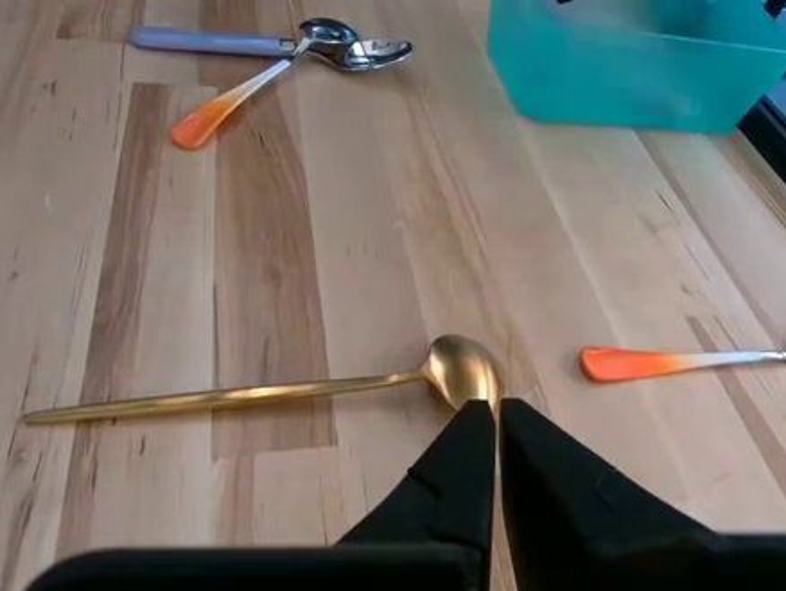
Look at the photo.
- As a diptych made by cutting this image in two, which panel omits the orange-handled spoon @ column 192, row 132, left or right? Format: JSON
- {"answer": "right"}
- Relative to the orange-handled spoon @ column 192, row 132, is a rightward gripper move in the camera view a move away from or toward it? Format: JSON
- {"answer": "away from"}
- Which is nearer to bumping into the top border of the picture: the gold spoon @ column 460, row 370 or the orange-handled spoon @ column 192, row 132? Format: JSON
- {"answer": "the orange-handled spoon"}
